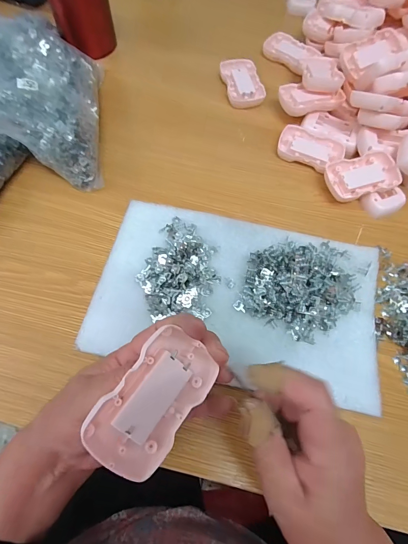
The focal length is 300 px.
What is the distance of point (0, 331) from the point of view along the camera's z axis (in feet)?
1.032

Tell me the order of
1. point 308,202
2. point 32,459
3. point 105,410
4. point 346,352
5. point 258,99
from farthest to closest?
point 258,99
point 308,202
point 346,352
point 32,459
point 105,410

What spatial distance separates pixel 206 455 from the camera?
282mm

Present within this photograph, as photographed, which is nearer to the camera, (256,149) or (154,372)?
(154,372)

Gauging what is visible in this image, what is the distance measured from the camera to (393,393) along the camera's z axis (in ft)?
1.046

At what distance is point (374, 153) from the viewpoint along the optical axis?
1.301ft

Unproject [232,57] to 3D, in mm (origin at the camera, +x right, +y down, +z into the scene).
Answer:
(45, -346, 490)

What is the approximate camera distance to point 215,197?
0.392 m

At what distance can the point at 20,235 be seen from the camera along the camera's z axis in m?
0.359

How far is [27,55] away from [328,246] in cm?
43.2

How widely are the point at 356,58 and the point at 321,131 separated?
0.398ft

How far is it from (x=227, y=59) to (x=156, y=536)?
2.090ft

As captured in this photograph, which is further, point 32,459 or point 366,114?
point 366,114

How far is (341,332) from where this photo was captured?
0.325m

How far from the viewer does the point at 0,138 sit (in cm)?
35.5

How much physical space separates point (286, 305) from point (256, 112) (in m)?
0.308

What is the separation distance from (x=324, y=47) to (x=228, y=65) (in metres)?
0.168

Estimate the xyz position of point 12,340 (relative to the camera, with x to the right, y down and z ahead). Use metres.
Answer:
(-0.197, 0.071, 0.313)

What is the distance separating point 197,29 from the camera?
529 millimetres

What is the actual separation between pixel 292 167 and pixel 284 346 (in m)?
0.244

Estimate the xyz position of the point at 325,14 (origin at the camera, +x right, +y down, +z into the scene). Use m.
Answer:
(0.201, -0.427, 0.504)

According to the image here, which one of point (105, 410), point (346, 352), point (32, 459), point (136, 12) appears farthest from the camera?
point (136, 12)

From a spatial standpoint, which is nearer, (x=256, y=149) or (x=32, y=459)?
(x=32, y=459)
